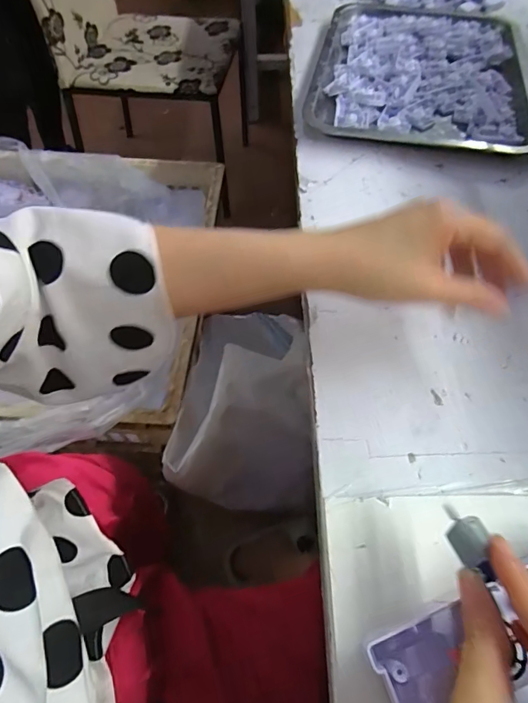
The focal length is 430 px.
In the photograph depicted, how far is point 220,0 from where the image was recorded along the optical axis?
2126 millimetres

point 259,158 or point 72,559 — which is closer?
point 72,559

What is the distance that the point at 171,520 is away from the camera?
905mm

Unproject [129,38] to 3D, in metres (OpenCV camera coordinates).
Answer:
(-0.405, -0.941, 1.246)

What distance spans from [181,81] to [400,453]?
1.18m

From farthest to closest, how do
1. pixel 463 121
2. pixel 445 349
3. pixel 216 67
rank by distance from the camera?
pixel 216 67, pixel 463 121, pixel 445 349

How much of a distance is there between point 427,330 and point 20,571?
313 mm

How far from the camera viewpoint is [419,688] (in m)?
0.22

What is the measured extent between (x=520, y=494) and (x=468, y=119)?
0.42m

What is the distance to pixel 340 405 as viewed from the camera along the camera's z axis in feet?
1.02

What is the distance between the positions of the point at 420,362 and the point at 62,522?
13.49 inches

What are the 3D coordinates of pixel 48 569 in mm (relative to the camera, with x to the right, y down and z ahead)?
(-133, 133, 279)

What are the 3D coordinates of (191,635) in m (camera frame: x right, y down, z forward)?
(-0.069, 0.269, 0.434)

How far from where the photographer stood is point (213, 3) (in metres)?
2.11

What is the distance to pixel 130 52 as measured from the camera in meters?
1.19

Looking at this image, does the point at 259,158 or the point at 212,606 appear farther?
the point at 259,158

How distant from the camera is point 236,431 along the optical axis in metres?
0.73

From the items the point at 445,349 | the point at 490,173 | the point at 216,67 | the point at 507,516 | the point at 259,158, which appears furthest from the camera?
the point at 259,158

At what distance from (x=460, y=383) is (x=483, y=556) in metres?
0.14

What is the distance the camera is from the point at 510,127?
46.4 cm

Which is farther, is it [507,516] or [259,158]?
[259,158]

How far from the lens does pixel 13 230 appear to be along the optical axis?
0.947 feet

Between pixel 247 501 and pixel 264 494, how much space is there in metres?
0.04
